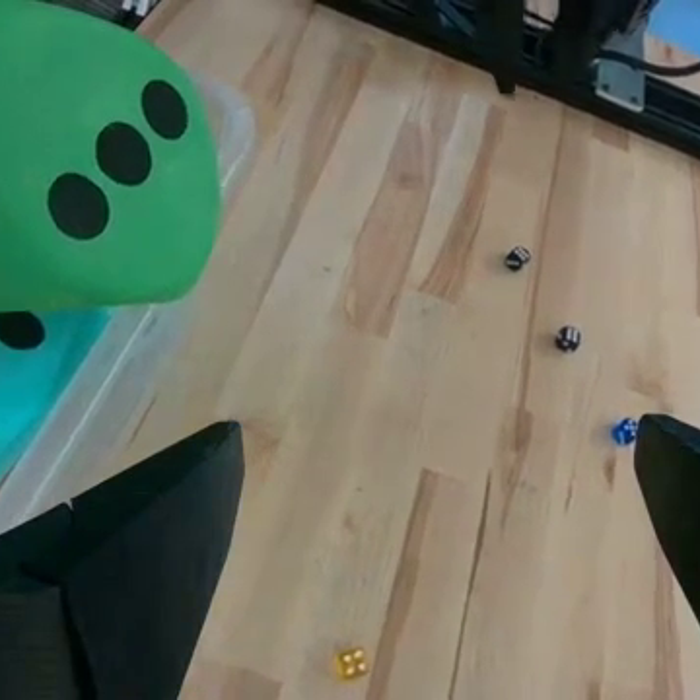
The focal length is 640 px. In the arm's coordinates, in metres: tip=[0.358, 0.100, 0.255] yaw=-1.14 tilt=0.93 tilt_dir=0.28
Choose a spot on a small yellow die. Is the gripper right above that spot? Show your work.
Small yellow die: pixel (352, 667)
Spot straight below the gripper: (310, 645)
Error right in the picture ≈ 0.023 m
Error up in the picture ≈ -0.010 m
Picture right, in the arm's axes = (cos(yaw), sin(yaw)) = (cos(-1.14), sin(-1.14)) = (0.418, -0.909)
Picture up, in the arm's axes = (-sin(yaw), cos(yaw)) = (0.909, 0.418)
Move = error right · picture right + error up · picture up = 0.023 · (0.418, -0.909) + (-0.010) · (0.909, 0.418) = (0.001, -0.025) m
New position = tip + move = (0.358, 0.100) + (0.001, -0.025) = (0.359, 0.075) m
Distance to move = √(0.001² + (-0.025)²) = 0.025 m
Lined up (within 0.02 m)? 0.025 ≥ 0.02, so no
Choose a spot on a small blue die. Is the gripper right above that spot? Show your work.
Small blue die: pixel (621, 434)
Spot straight below the gripper: (310, 645)
Error right in the picture ≈ 0.207 m
Error up in the picture ≈ 0.141 m
Picture right, in the arm's axes = (cos(yaw), sin(yaw)) = (cos(-1.14), sin(-1.14)) = (0.418, -0.909)
Picture up, in the arm's axes = (-sin(yaw), cos(yaw)) = (0.909, 0.418)
Move = error right · picture right + error up · picture up = 0.207 · (0.418, -0.909) + 0.141 · (0.909, 0.418) = (0.215, -0.129) m
New position = tip + move = (0.358, 0.100) + (0.215, -0.129) = (0.573, -0.029) m
Distance to move = √(0.215² + (-0.129)²) = 0.251 m
Lined up (within 0.02 m)? 0.251 ≥ 0.02, so no
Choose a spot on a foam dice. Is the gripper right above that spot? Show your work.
Foam dice: pixel (30, 185)
Spot straight below the gripper: (310, 645)
Error right in the picture ≈ -0.093 m
Error up in the picture ≈ 0.067 m
Picture right, in the arm's axes = (cos(yaw), sin(yaw)) = (cos(-1.14), sin(-1.14)) = (0.418, -0.909)
Picture up, in the arm's axes = (-sin(yaw), cos(yaw)) = (0.909, 0.418)
Move = error right · picture right + error up · picture up = -0.093 · (0.418, -0.909) + 0.067 · (0.909, 0.418) = (0.022, 0.113) m
New position = tip + move = (0.358, 0.100) + (0.022, 0.113) = (0.380, 0.213) m
Distance to move = √(0.022² + 0.113²) = 0.115 m
Lined up (within 0.02 m)? 0.115 ≥ 0.02, so no
